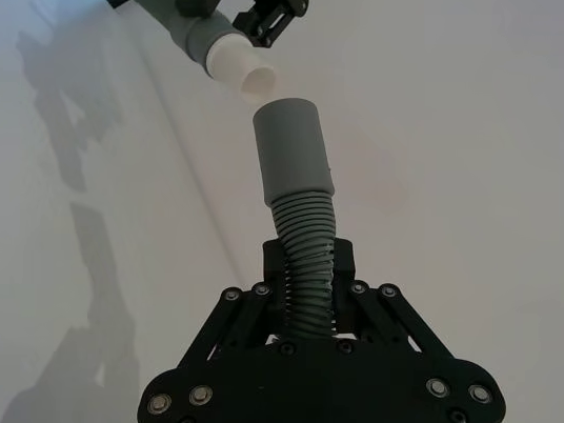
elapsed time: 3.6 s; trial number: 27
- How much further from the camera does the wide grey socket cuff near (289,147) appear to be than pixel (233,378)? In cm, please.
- 5.8 cm
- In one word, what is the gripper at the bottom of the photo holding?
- Hose
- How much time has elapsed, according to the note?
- 3.6 s
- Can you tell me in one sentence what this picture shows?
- A black gripper holds a ribbed grey hose with a smooth cuff close to a white tube end on another grey piece, against a pale background with shadows.
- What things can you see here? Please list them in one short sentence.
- I can see a black gripper, a ribbed grey hose with a smooth cuff, a grey piece with a white tube end, part of another black mechanism, and shadows on a pale surface.
